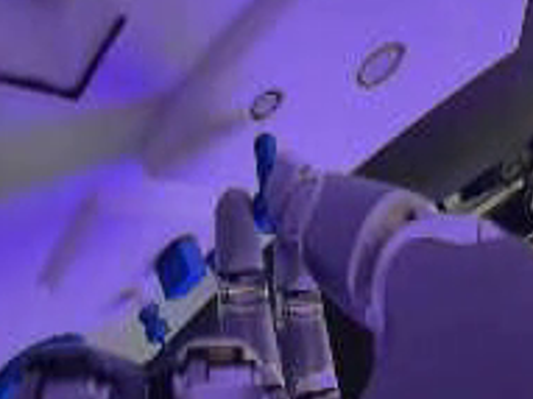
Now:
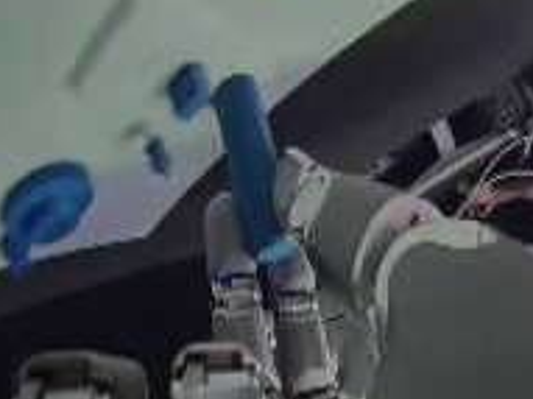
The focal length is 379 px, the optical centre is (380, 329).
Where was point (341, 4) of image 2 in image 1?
[344, 144]
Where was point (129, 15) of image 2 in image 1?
[99, 219]
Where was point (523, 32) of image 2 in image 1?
[532, 111]
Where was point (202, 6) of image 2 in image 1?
[183, 191]
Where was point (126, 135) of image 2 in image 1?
[118, 305]
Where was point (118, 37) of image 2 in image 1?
[91, 240]
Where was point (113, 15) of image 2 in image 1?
[79, 223]
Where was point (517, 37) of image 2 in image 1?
[526, 117]
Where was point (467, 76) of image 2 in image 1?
[475, 160]
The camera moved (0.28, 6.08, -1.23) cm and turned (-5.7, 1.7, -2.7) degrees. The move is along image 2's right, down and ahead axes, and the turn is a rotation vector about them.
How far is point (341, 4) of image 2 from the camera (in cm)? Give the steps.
Match in image 1: (344, 144)
Lens distortion: too large to triangulate
Estimated depth ≈ 20.6 cm
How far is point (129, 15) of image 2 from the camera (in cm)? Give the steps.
Match in image 1: (99, 219)
Lens distortion: too large to triangulate
Estimated depth ≈ 12.2 cm
